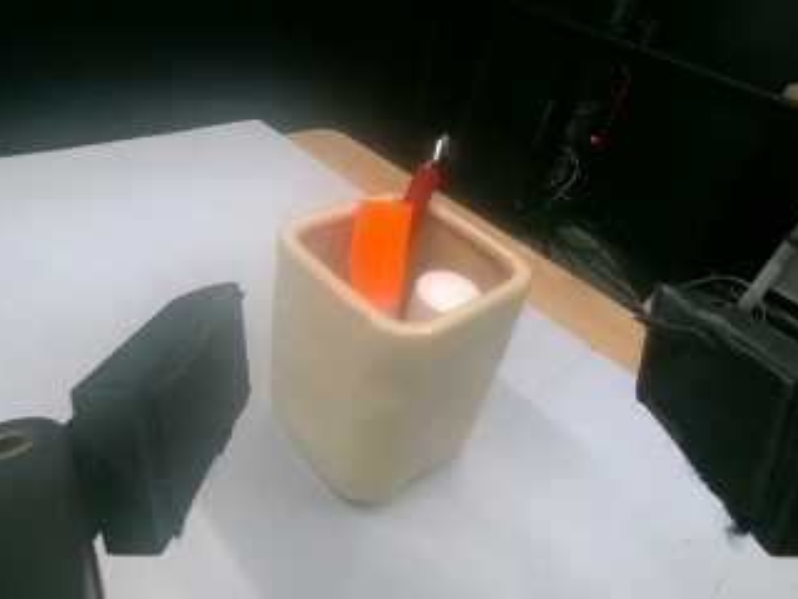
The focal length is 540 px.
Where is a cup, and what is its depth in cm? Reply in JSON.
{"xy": [380, 380], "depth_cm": 18.5}
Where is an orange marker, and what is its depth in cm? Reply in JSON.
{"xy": [380, 235], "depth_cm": 21.5}
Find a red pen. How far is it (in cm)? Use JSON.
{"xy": [425, 175], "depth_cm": 23.4}
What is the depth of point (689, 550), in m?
0.255
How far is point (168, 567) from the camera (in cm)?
20.5
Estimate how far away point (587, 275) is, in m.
1.781
